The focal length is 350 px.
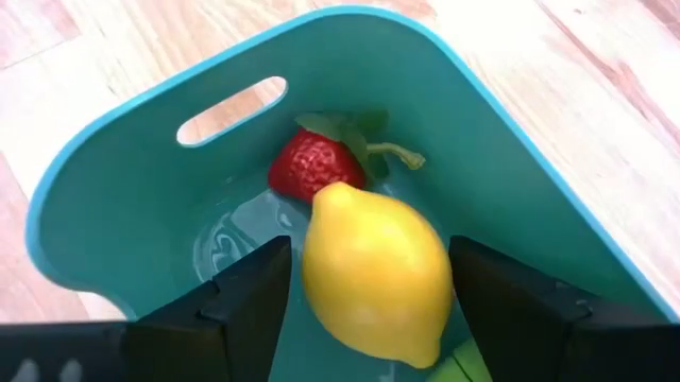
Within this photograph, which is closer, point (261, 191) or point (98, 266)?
point (98, 266)

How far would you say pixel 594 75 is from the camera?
0.522ft

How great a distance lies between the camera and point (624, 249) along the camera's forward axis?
0.457ft

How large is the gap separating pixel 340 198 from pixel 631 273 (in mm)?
71

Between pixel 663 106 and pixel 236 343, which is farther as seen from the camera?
pixel 663 106

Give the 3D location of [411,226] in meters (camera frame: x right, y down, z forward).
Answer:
(0.020, 0.009, 0.099)

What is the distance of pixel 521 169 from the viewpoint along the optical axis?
0.291ft

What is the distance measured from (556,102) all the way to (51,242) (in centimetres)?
18.5

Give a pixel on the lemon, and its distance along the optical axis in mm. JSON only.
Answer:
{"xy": [374, 270], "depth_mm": 92}

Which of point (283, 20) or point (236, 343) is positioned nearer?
point (236, 343)

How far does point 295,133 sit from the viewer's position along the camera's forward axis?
12.6 cm

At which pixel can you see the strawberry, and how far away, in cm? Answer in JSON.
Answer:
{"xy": [309, 165], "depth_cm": 11.9}

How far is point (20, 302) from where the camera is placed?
11.9cm

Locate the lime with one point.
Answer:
(458,365)

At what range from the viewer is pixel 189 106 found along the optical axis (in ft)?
0.284

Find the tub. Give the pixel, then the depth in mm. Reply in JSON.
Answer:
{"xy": [117, 202], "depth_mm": 89}

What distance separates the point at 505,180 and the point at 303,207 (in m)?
0.071

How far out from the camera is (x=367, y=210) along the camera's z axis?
98 mm

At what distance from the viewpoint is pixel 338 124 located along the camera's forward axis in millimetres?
123

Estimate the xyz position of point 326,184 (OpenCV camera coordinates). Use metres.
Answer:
(-0.006, -0.004, 0.120)
